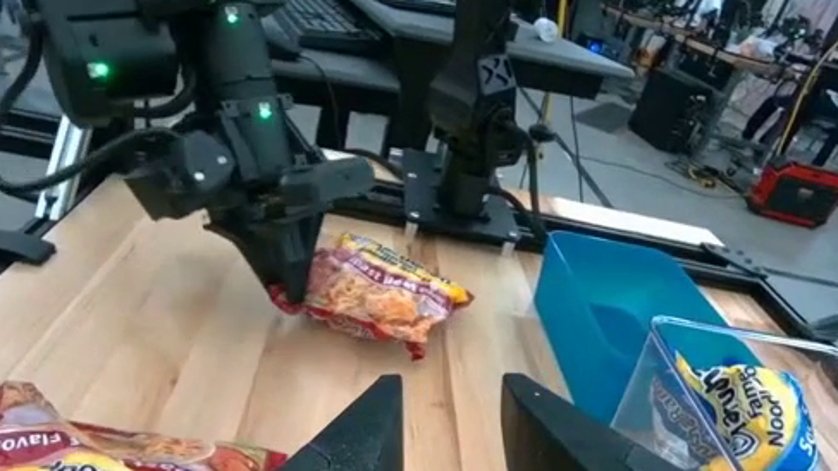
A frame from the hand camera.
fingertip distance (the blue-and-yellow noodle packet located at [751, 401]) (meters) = 0.262
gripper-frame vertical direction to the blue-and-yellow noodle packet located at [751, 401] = down
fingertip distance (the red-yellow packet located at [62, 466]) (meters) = 0.184
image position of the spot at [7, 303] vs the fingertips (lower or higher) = higher
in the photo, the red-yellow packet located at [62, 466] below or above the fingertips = below
